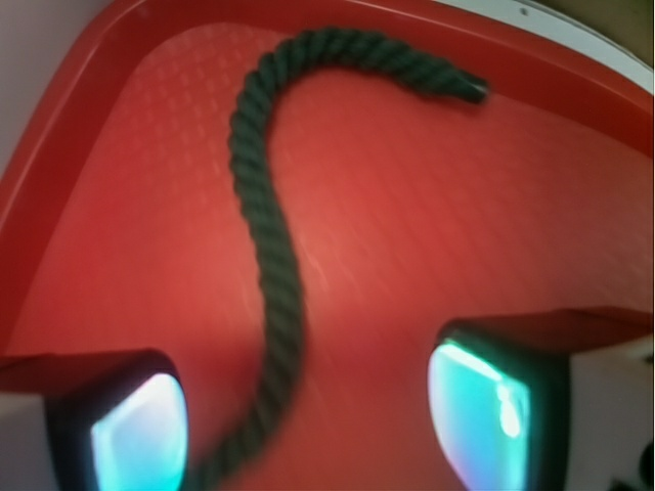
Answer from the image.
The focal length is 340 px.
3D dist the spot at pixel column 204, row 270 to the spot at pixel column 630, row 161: 15.9 centimetres
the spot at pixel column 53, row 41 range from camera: 11.3 centimetres
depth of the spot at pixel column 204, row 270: 11.2 centimetres
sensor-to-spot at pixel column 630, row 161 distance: 11.3 centimetres
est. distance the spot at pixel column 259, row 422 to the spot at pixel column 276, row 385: 1.3 centimetres
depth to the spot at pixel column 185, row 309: 11.0 centimetres
